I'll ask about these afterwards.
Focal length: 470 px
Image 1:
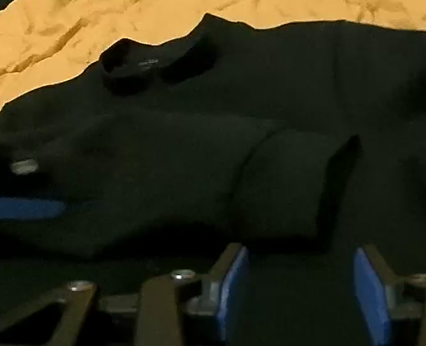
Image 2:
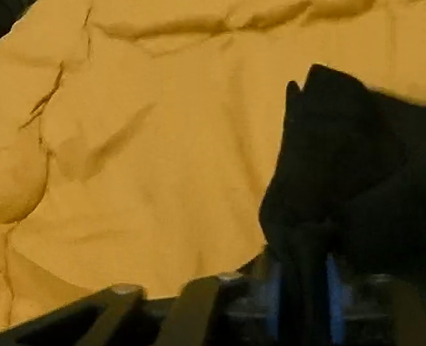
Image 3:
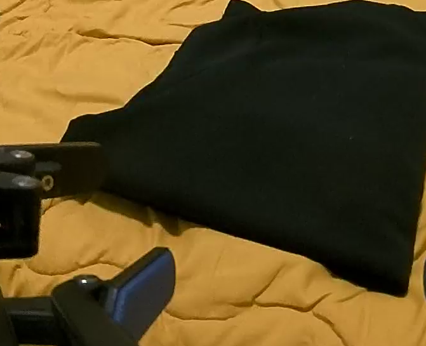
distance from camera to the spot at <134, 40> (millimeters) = 564
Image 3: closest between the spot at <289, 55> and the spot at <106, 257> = spot at <106, 257>
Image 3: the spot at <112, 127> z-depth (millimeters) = 352
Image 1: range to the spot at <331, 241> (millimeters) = 230
